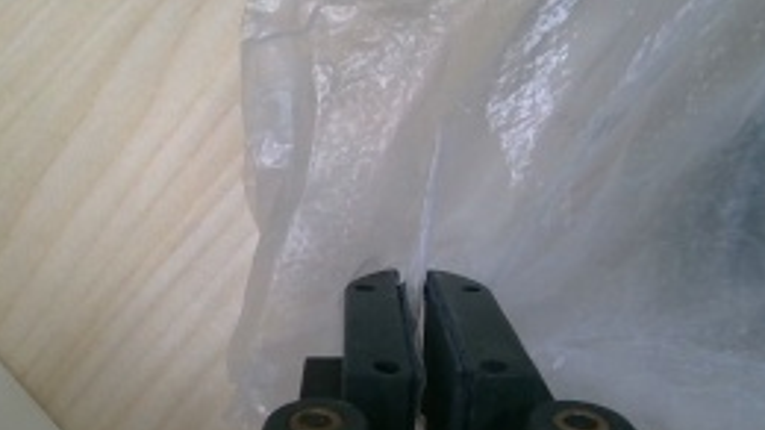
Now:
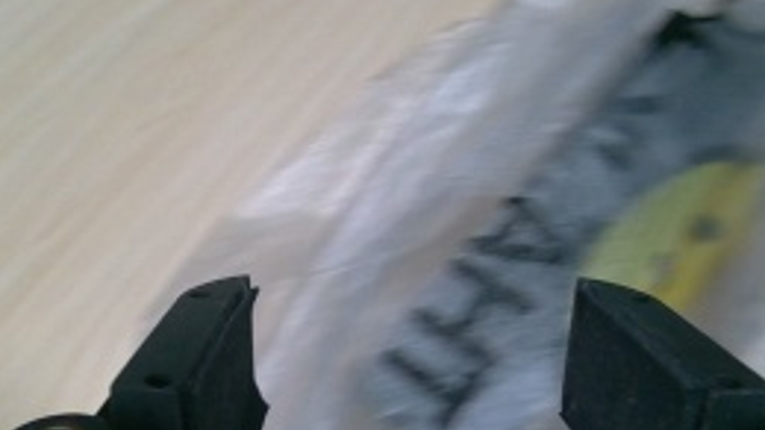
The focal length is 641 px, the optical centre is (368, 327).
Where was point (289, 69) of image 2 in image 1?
out of view
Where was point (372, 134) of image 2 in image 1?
out of view
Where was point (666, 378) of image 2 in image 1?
on the gripper
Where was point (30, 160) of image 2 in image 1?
out of view
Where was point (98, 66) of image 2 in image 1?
out of view
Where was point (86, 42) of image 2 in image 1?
out of view
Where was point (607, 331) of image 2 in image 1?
on the gripper
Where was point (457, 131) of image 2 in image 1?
out of view
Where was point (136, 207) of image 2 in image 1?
out of view
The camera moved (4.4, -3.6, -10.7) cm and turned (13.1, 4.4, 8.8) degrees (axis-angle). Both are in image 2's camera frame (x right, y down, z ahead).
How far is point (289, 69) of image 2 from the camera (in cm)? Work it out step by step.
Match in image 1: out of view, so can't triangulate
Depth by eye ≈ 31.9 cm
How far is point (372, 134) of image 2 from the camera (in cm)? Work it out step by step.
Match in image 1: out of view, so can't triangulate
Depth by eye ≈ 29.8 cm
